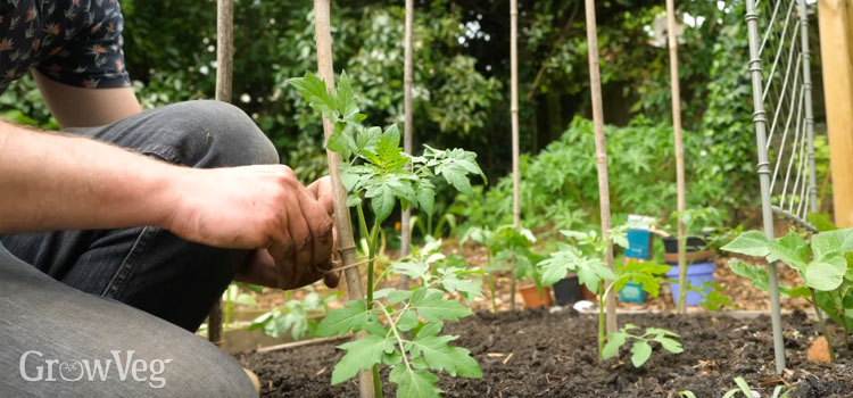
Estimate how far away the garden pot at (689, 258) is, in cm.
361.4
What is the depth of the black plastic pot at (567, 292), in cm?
327.7
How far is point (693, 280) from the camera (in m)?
3.551
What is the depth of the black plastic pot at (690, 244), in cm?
370.8
